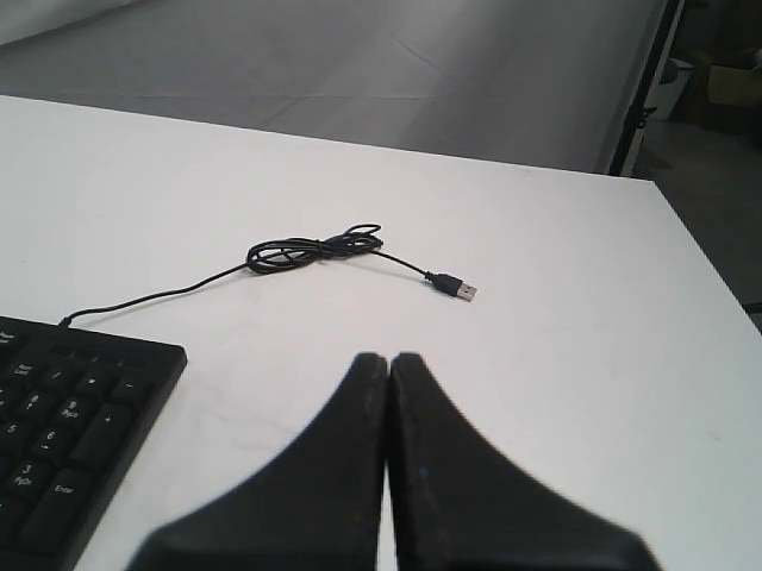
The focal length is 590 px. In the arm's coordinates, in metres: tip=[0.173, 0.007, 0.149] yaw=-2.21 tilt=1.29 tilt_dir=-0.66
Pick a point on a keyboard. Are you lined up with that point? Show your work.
Keyboard: pixel (83, 393)
Spot straight below the gripper: below the image
Error right in the image ≈ -0.131 m
Error up in the image ≈ 0.117 m
Image right, in the arm's axes = (cos(yaw), sin(yaw)) = (cos(-2.21), sin(-2.21)) = (-0.597, -0.803)
Image up, in the arm's axes = (-sin(yaw), cos(yaw)) = (0.803, -0.597)
Move = error right × image right + error up × image up = -0.131 × (-0.597, -0.803) + 0.117 × (0.803, -0.597) = (0.172, 0.035) m
Goal = tip + move = (0.173, 0.007) + (0.172, 0.035) = (0.345, 0.042) m
Length of the move = √(0.172² + 0.035²) = 0.176 m
Lined up (within 0.02 m)? 0.176 ≥ 0.02, so no
